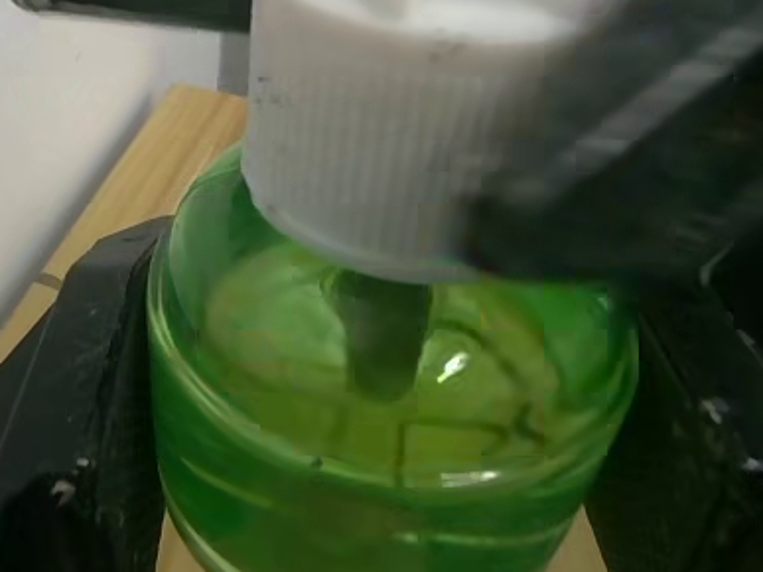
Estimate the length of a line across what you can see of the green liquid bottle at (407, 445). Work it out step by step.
Physical size ≈ 3.9 cm
Endpoints: (152, 347), (577, 511)
Apparent size = √((577 - 152)² + (511 - 347)²) = 456 px
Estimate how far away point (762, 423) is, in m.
0.059
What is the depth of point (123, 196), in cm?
51.4
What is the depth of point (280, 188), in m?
0.058
